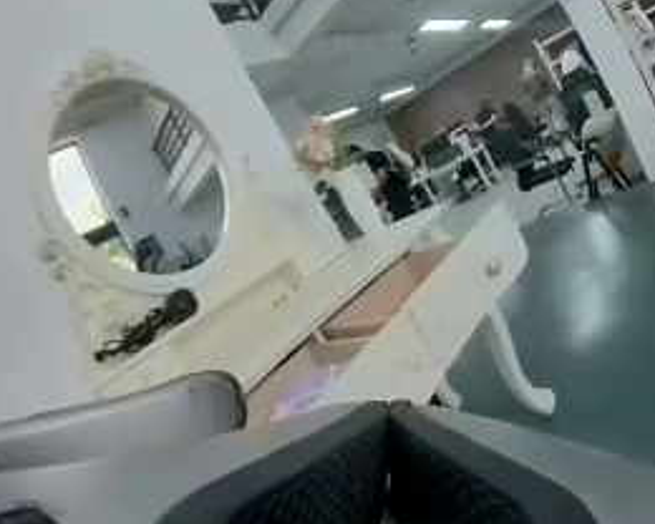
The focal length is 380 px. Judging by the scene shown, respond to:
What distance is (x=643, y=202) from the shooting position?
1.732m

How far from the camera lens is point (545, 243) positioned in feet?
7.349

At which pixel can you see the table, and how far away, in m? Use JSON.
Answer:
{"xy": [404, 283], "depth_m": 0.908}

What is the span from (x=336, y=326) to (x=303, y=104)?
4.912 meters

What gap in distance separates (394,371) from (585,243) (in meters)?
1.963

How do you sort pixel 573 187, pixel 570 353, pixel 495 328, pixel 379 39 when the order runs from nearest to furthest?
pixel 495 328 < pixel 570 353 < pixel 573 187 < pixel 379 39

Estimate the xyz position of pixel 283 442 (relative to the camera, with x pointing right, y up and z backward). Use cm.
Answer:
(-1.2, -4.5, -9.3)

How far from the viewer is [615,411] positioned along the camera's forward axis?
861 millimetres

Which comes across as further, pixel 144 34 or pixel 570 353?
pixel 570 353

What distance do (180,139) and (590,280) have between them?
176.9 centimetres

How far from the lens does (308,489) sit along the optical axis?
0.081 meters

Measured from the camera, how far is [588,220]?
2.100m

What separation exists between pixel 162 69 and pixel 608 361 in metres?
1.683

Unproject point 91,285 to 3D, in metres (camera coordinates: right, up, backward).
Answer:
(-0.541, -0.065, -0.833)

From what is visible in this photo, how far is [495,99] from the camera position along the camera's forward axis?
5051mm

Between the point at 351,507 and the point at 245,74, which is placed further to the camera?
the point at 245,74

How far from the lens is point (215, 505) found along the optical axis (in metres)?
0.066

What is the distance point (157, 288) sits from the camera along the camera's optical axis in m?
0.912
